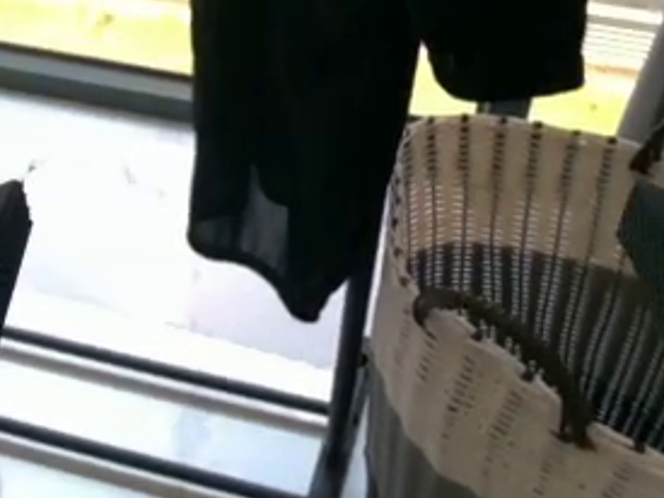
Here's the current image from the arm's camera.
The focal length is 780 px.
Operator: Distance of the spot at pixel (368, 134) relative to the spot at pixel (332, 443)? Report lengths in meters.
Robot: 0.522 meters or so.
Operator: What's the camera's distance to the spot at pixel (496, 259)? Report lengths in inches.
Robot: Depth: 41.6 inches.
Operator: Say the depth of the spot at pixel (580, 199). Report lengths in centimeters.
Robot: The spot at pixel (580, 199) sits about 103.5 centimeters away.
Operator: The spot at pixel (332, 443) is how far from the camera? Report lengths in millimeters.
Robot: I'd say 1103 millimeters.
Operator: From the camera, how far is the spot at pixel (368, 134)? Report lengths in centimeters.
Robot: Around 74.6 centimeters.
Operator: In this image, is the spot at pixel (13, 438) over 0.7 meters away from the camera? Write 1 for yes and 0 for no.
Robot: 1
